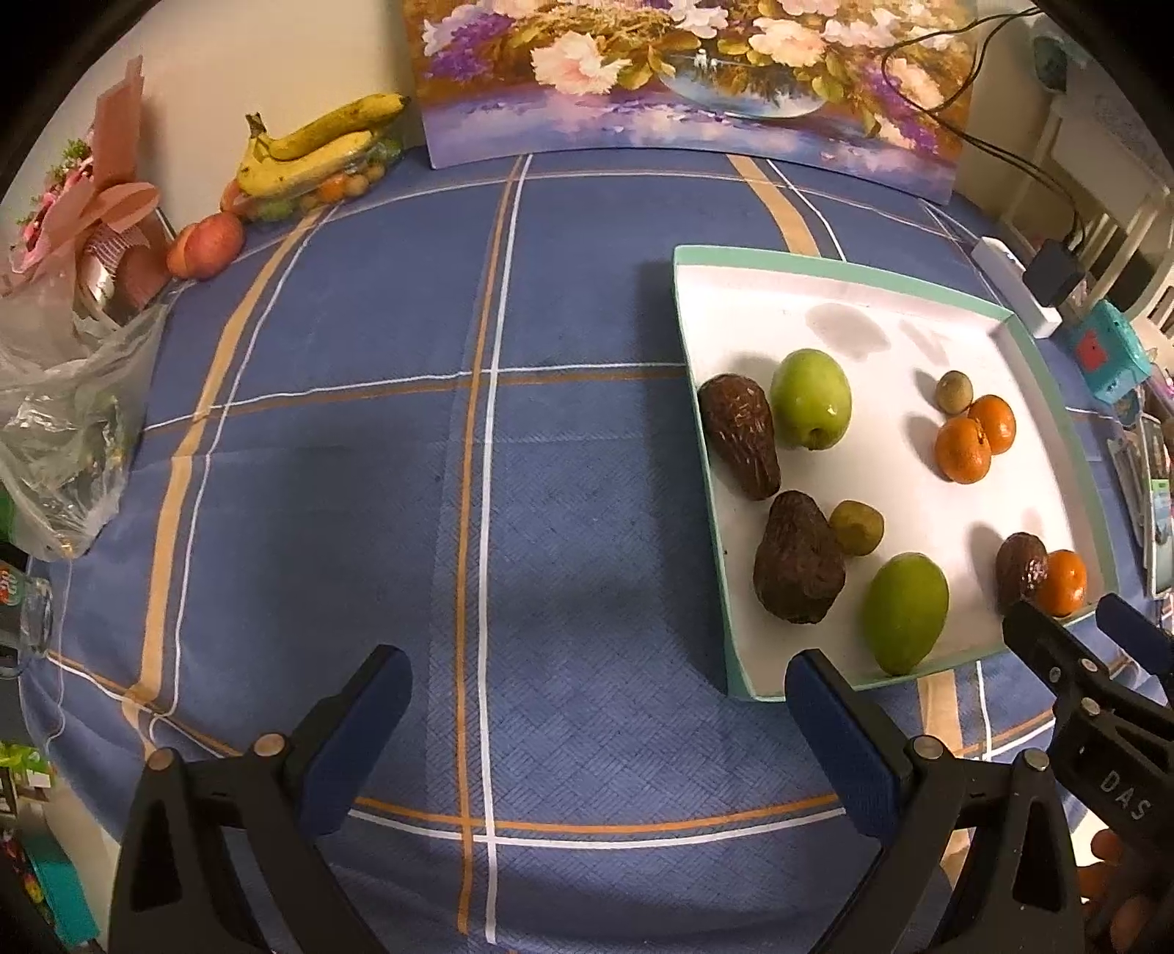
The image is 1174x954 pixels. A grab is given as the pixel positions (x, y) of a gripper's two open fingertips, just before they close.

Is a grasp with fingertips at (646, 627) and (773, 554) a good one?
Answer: No

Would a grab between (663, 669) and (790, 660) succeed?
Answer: Yes

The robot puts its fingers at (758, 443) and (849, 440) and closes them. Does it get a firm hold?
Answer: No

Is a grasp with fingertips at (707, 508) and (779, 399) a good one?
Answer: Yes

